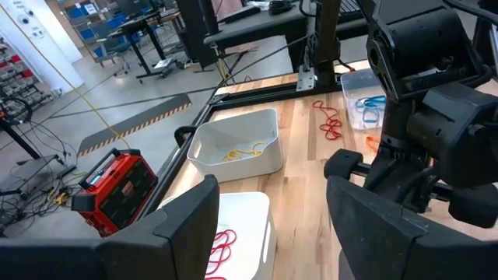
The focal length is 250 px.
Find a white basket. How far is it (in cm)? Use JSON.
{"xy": [229, 134], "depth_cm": 62.7}
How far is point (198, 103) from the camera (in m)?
3.129
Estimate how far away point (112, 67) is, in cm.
567.7
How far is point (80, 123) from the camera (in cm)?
384.2
